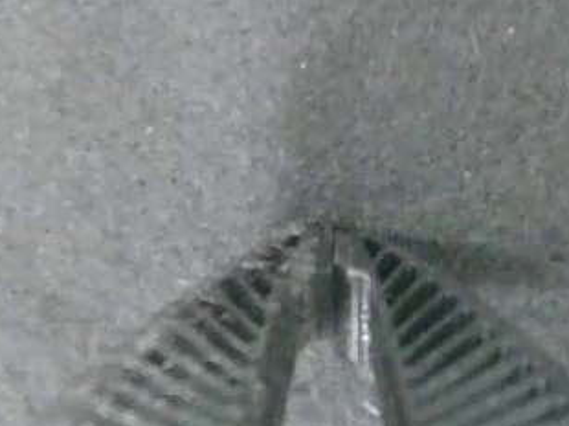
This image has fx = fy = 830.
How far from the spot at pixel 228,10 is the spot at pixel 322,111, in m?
0.017 metres
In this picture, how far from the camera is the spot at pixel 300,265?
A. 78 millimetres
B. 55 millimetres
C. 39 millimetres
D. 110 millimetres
D.
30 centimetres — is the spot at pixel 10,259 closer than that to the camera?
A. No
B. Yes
B.
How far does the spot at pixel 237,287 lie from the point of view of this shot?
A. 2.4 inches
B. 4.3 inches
B.
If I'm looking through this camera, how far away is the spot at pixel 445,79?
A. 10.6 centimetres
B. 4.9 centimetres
A.
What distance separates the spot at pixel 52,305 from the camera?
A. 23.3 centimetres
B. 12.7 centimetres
B.
